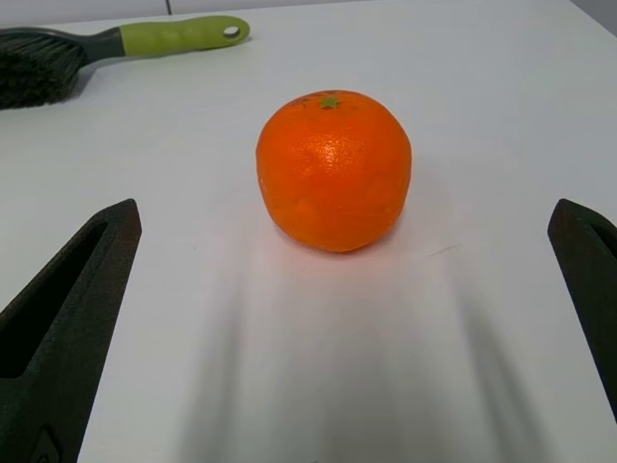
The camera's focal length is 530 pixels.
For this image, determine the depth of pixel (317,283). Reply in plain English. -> The camera is 233 mm from pixel (317,283).
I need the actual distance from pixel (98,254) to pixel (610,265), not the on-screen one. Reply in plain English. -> The distance is about 100 mm.
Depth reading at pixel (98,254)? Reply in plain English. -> Close to 104 mm.
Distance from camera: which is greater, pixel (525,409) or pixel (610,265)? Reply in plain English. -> Pixel (525,409) is further away.
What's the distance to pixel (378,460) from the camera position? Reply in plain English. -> It's about 166 mm away.
